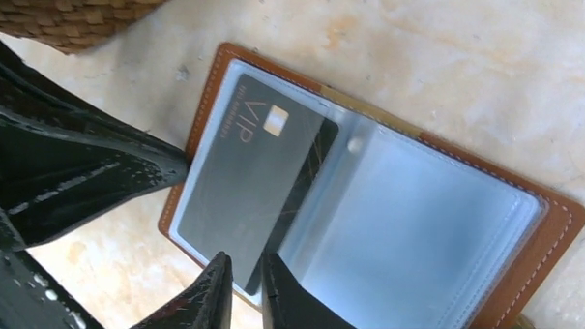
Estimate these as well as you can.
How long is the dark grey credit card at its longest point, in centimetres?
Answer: 8.3
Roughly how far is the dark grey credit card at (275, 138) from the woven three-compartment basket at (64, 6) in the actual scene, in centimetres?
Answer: 12.1
